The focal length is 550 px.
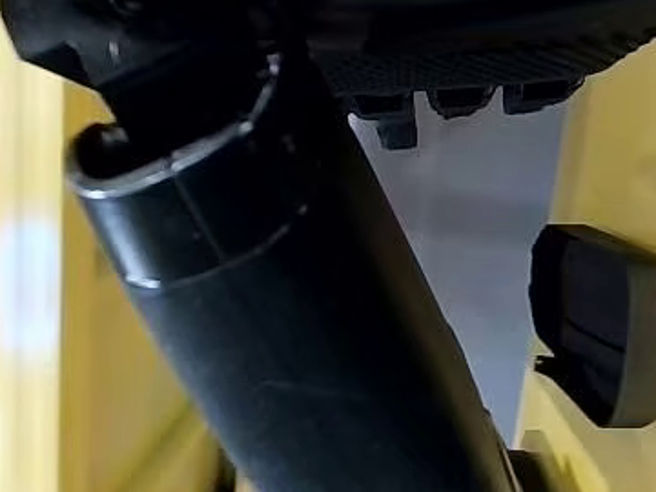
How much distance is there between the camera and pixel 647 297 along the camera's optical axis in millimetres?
341

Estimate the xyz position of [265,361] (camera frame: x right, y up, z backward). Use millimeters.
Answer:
(-7, -13, -63)

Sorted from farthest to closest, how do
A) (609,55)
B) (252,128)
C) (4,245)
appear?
1. (4,245)
2. (609,55)
3. (252,128)

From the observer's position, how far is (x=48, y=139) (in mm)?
253

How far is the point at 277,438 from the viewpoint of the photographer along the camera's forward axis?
0.221 feet

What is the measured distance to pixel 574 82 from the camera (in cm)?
10.1

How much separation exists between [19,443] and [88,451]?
31 millimetres

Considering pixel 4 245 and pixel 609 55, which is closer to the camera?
pixel 609 55

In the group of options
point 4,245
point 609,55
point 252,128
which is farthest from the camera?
point 4,245

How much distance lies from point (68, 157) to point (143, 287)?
0.02 metres

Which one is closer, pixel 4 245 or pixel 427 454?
pixel 427 454

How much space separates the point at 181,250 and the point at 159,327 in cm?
1.2

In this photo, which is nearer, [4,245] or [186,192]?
[186,192]

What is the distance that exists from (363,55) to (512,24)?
0.74 inches

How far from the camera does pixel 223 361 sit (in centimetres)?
6.4

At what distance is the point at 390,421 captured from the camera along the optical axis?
6.6 cm

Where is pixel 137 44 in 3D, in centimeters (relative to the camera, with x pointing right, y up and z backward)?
(-1.9, 2.0, -5.7)

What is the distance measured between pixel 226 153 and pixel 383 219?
0.02 metres

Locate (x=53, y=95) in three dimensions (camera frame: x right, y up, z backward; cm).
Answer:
(-11.7, 6.5, -25.0)

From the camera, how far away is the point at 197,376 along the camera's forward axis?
6.7 centimetres

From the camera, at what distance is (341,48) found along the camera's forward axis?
6.5 centimetres

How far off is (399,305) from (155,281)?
27 millimetres

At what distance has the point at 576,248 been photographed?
46.2 cm
